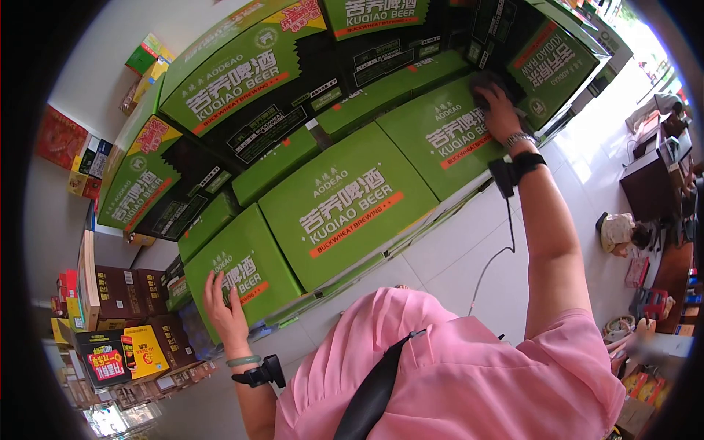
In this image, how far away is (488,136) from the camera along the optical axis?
0.38 meters

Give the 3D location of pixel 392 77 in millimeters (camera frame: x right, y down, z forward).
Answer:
(55, -347, 424)

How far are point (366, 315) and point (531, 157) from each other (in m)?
0.39

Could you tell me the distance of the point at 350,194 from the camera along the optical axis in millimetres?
385

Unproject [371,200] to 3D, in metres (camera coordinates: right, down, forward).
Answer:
(0.004, -0.051, 0.382)

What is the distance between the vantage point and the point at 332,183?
394mm

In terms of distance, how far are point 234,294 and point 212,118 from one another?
0.32m

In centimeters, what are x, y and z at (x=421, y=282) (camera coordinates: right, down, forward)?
(34.2, 33.8, 140.7)

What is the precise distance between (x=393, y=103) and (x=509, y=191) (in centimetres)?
29.5

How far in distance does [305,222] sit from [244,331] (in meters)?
0.24

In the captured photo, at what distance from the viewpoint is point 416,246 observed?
1339 mm

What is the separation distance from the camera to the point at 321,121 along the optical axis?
0.42 metres

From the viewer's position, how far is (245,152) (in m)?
0.38

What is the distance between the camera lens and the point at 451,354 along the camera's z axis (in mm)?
181

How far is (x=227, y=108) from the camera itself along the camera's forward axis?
0.893 feet

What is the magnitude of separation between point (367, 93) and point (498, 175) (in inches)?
12.35

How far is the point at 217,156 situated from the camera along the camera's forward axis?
0.34 metres

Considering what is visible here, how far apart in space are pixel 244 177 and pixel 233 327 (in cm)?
30.2
